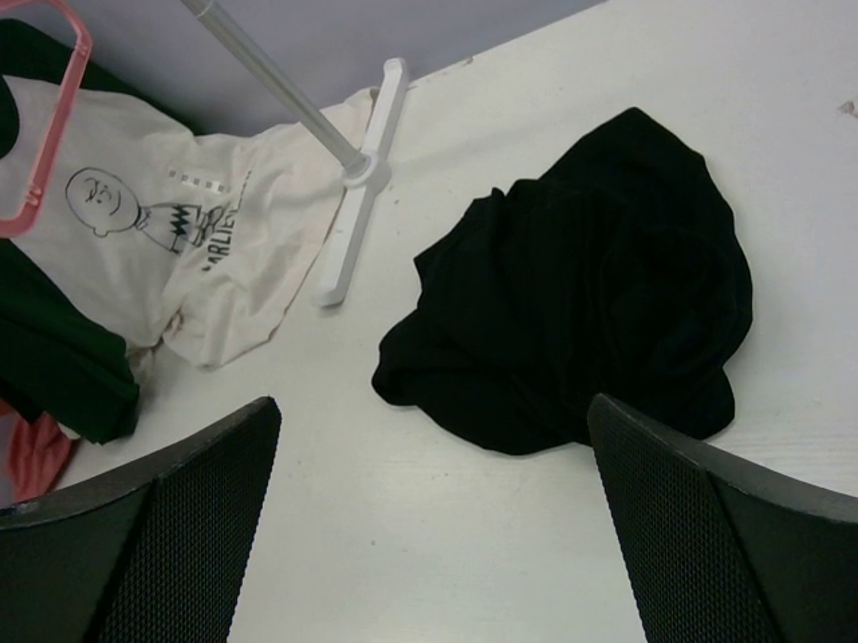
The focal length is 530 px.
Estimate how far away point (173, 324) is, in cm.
71.9
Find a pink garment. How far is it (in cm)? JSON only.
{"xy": [40, 449], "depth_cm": 71.8}
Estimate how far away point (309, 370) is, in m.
0.577
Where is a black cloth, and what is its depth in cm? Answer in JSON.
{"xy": [582, 284], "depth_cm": 37.1}
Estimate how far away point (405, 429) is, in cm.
48.7
